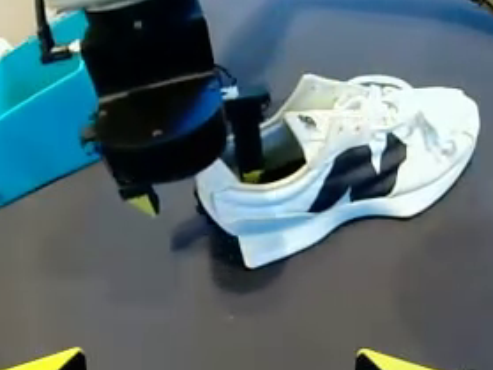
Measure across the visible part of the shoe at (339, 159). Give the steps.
Real span: about 13.4 cm
Edge pixels: (311, 74), (359, 219)
Span in pixels = sqrt((359 - 311)^2 + (219 - 74)^2) = 153 px
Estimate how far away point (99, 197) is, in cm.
47.7
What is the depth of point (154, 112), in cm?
18.0
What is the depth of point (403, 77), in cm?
42.7
